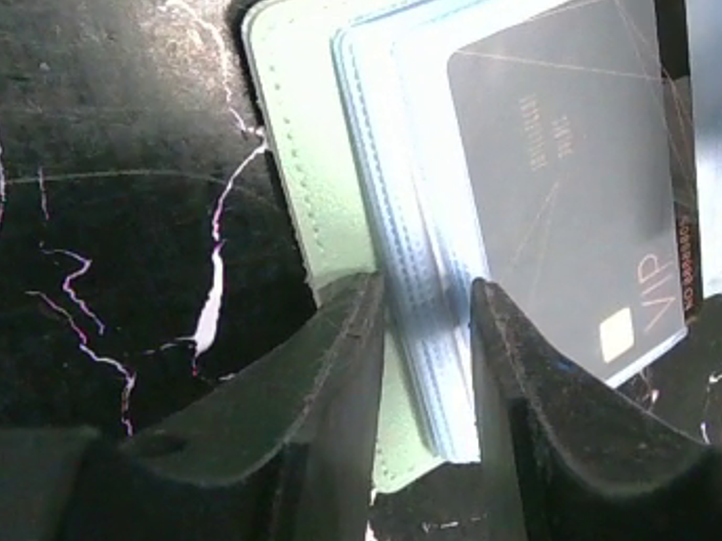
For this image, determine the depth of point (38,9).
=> I'd say 4.3 inches.
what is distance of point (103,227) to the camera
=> I'd say 5.0 inches.
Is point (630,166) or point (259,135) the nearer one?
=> The nearer one is point (259,135).
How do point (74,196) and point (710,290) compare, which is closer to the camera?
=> Point (74,196), I think.
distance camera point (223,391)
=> I'd say 3.7 inches.
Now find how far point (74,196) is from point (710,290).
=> 5.5 inches or so.
